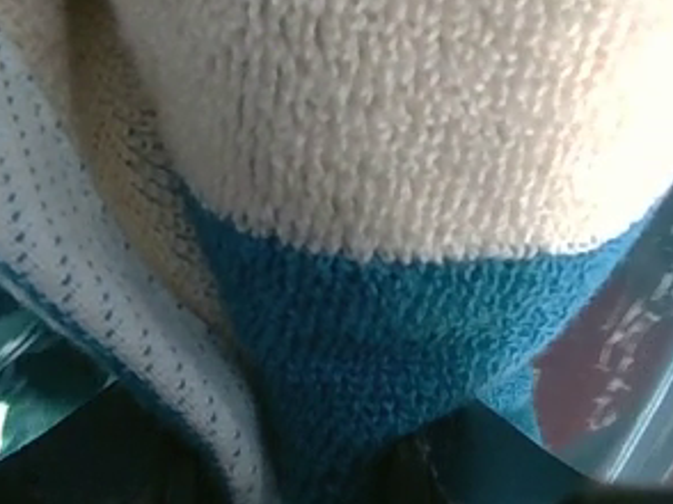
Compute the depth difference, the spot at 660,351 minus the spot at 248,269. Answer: Depth difference is 31.2 cm.
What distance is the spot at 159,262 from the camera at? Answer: It's about 8.9 cm away.
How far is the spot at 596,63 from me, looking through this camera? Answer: It's roughly 7.1 cm from the lens.
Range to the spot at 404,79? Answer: 7.0 cm, roughly.
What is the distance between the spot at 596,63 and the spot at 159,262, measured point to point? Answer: Somewhere around 4.5 cm.
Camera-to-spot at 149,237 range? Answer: 8.8 cm, roughly.
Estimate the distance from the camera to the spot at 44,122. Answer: Its depth is about 7.7 cm.
